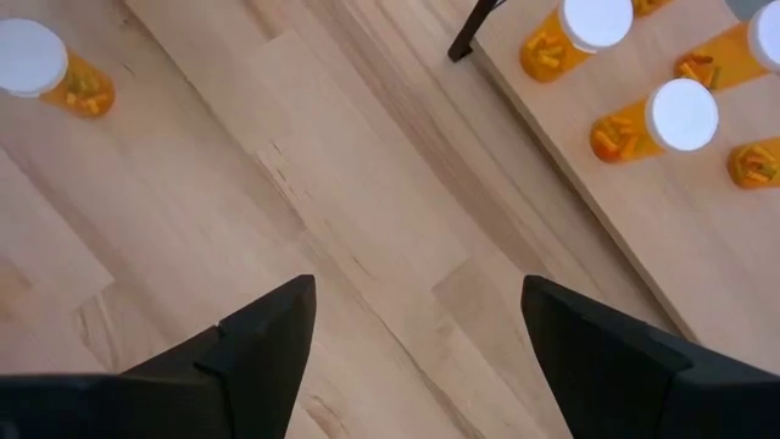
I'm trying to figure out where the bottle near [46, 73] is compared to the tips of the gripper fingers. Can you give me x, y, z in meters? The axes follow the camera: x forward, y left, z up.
(0.130, 0.220, 0.110)
